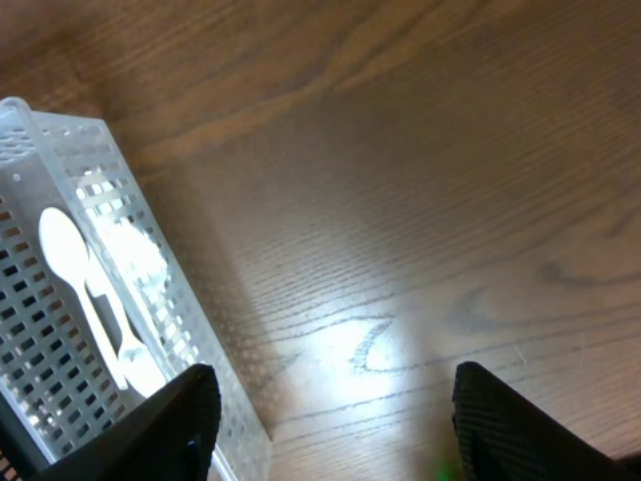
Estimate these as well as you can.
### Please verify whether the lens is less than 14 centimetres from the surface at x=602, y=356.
No.

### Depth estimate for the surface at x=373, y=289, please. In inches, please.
13.7 inches.

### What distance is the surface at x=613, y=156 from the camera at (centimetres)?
30.4 centimetres.

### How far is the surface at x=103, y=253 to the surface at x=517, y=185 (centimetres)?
28.5 centimetres.

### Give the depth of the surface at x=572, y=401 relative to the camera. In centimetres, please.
35.8 centimetres.

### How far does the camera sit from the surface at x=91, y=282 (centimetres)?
36.7 centimetres.

